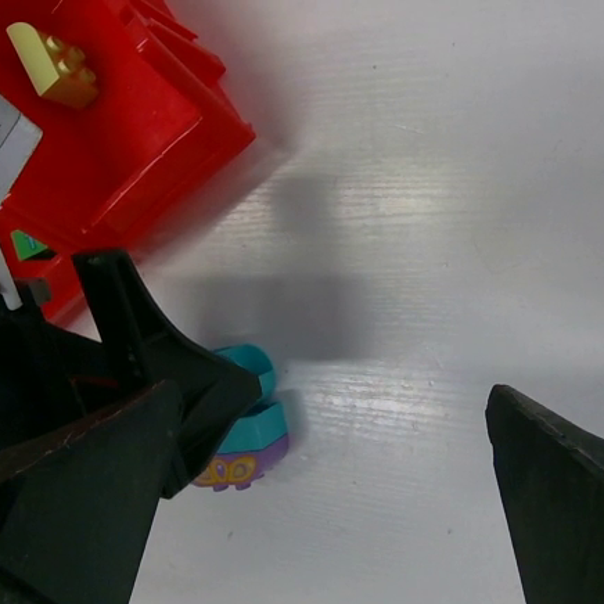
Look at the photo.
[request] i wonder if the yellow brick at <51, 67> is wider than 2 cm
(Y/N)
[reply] Y
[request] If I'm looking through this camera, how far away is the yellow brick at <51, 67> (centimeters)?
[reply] Around 30.9 cm
